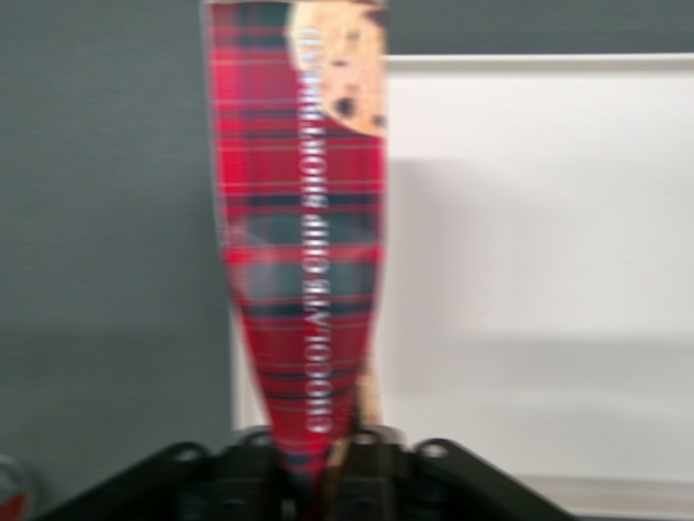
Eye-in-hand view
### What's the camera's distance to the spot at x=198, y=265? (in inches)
10.6

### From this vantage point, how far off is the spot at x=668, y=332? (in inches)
10.3

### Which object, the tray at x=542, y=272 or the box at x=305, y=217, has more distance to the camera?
tray

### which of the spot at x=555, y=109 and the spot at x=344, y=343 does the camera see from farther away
spot at x=555, y=109

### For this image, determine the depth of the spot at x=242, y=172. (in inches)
4.0

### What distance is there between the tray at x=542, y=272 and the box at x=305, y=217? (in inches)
8.1

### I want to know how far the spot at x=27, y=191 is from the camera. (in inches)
10.6

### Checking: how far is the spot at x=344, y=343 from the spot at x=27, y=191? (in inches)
10.7

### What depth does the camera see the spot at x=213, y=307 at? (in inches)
10.7

